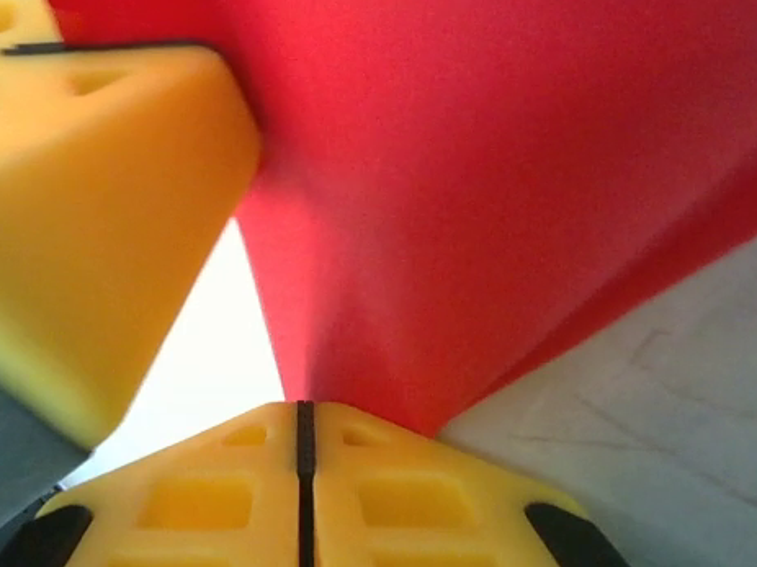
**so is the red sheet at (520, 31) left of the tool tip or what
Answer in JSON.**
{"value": false}

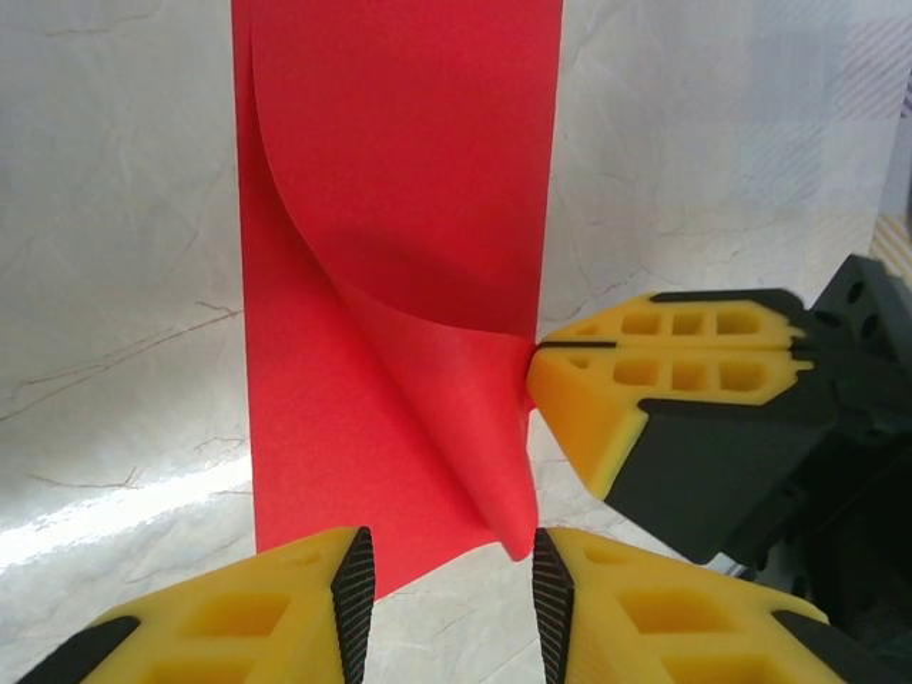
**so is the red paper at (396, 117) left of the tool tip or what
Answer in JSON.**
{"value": true}

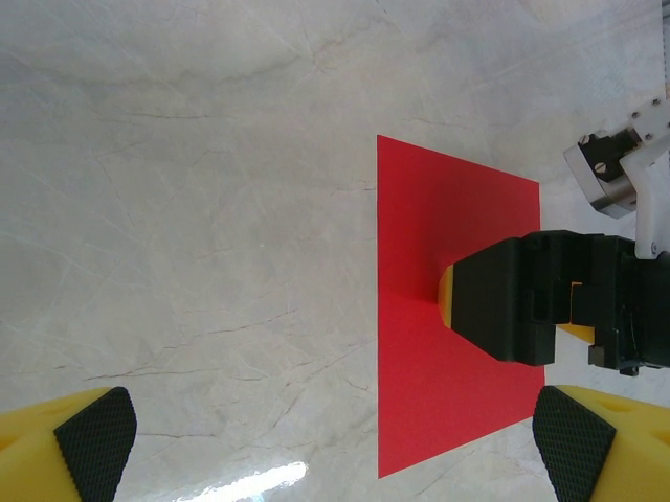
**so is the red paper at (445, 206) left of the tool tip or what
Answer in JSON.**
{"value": false}

